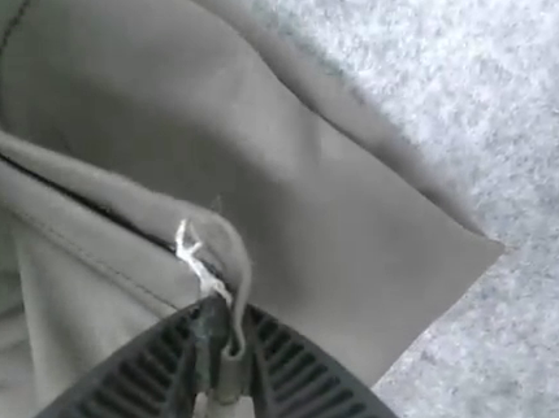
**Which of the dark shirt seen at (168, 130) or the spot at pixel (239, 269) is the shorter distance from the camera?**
the spot at pixel (239, 269)

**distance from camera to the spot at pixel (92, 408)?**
roughly 9.1 cm

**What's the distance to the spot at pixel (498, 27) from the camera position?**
roughly 17.2 cm

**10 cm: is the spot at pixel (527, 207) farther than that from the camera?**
yes

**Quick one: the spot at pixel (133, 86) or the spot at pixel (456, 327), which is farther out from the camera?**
the spot at pixel (456, 327)

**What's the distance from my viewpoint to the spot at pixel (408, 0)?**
roughly 16.8 cm

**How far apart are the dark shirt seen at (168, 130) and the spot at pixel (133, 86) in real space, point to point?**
roughly 1.5 cm

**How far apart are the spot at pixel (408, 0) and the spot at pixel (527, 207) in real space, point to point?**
roughly 7.5 cm

